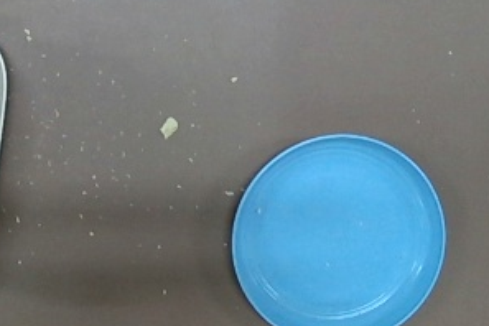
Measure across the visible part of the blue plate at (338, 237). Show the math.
Physical span ≈ 19.8 cm
Edges: (231, 238), (445, 238)
Span in the image = 445 − 231 = 214 px
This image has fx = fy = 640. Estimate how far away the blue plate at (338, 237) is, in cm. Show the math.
Distance = focal length × physical span ÷ span in the image = 640 × 19.8 ÷ 214 = 59.2 cm
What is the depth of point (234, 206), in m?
0.602
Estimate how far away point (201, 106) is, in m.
0.595
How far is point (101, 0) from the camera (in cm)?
58.7
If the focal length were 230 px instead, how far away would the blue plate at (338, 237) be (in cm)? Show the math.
Distance = focal length × physical span ÷ span in the image = 230 × 19.8 ÷ 214 = 21.3 cm
